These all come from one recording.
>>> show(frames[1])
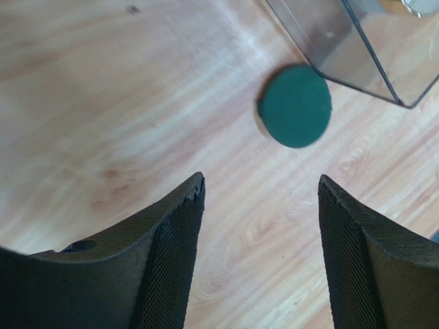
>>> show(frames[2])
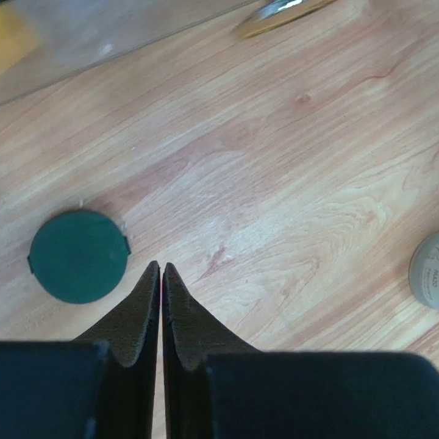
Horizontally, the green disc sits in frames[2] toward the left.
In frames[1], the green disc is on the right.
